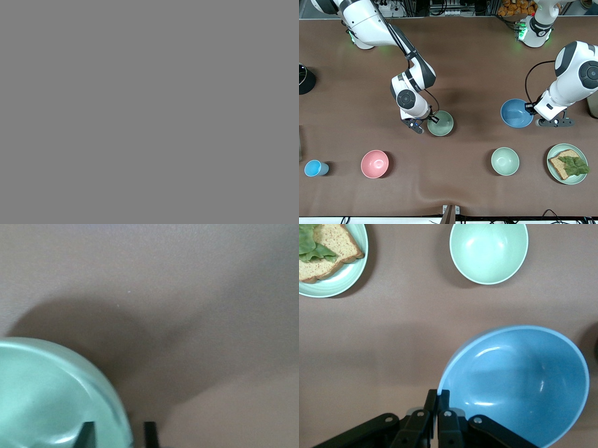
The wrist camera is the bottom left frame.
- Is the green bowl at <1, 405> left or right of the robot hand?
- left
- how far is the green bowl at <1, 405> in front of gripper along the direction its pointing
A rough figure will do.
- 0.03 m
